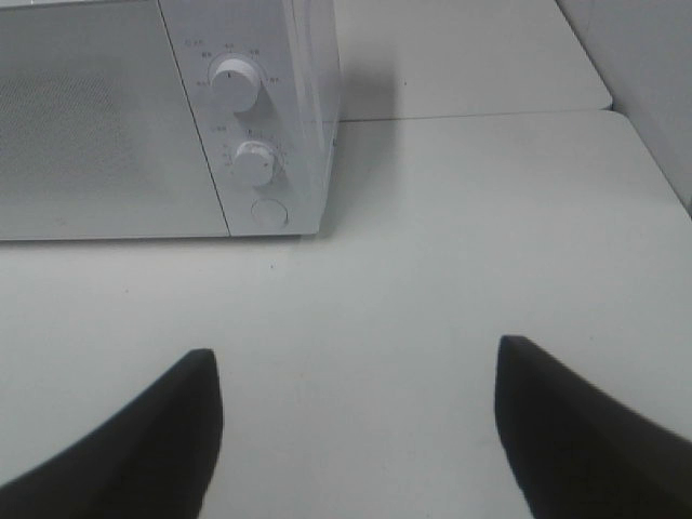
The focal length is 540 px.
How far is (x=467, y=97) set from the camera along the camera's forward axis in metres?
0.760

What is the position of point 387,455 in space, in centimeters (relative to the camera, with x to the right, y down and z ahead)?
(3.0, 15.6, 39.4)

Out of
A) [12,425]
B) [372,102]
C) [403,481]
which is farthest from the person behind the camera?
[372,102]

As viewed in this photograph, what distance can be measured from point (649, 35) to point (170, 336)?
62.3 cm

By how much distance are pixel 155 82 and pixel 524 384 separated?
413mm

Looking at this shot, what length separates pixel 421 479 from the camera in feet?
1.245

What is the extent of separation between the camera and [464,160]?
651 millimetres

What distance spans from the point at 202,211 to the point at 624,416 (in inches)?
18.91

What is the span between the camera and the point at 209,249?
56.8 cm

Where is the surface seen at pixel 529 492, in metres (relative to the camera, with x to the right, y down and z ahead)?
(0.034, 0.047, 0.101)

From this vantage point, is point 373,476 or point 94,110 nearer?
point 373,476

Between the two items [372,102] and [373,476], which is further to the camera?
[372,102]

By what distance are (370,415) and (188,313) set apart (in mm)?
200

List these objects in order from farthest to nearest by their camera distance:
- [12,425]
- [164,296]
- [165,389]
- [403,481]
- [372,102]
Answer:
[372,102], [164,296], [12,425], [403,481], [165,389]

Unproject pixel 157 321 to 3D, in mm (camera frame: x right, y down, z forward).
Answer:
(-174, 75, 501)

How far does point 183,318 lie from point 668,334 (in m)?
0.420

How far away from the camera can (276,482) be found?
15.17 inches

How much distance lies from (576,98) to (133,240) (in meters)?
0.591

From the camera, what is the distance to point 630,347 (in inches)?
17.52

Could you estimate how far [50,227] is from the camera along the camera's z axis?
0.552m

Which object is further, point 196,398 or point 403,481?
point 403,481

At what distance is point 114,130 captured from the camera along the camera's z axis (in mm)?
468

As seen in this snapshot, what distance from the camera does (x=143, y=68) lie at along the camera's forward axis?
1.402 ft
